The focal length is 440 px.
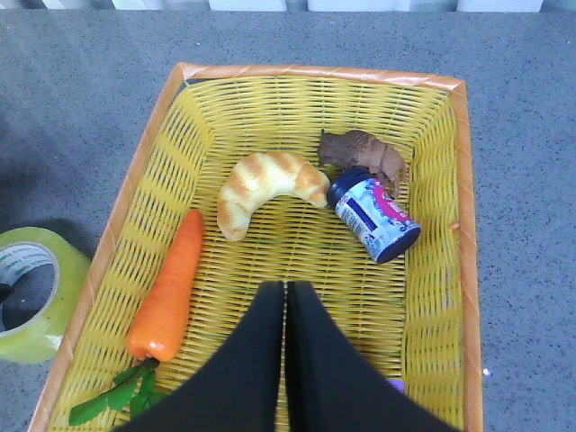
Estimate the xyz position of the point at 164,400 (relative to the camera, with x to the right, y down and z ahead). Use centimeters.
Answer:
(-1.8, 2.8, 6.5)

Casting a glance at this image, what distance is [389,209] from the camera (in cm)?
37.4

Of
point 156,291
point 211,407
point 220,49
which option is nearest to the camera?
point 211,407

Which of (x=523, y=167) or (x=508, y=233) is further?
(x=523, y=167)

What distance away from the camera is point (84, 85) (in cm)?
55.3

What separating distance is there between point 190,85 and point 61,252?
0.20 m

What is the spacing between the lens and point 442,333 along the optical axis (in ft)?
1.09

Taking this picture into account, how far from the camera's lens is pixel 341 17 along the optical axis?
0.56 m

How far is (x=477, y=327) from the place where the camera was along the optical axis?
0.31 m

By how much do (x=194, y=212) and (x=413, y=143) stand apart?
9.05 inches

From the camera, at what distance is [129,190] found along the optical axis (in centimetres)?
38.3

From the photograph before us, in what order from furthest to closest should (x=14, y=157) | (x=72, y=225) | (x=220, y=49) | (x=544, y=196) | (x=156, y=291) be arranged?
1. (x=220, y=49)
2. (x=14, y=157)
3. (x=72, y=225)
4. (x=544, y=196)
5. (x=156, y=291)

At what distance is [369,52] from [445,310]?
0.33 metres

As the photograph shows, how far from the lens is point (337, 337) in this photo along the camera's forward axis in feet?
0.28

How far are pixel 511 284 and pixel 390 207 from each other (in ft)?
0.42

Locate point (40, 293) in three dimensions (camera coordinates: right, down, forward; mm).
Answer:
(-236, 85, 430)

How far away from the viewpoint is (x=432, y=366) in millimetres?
328

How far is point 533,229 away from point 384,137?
162 millimetres

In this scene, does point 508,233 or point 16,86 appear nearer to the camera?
point 508,233

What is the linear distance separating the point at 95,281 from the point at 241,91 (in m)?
0.23

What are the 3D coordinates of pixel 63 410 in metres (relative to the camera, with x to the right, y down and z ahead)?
(-0.154, 0.143, 0.311)

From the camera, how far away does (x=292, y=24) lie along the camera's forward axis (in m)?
0.57

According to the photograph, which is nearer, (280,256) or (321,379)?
(321,379)
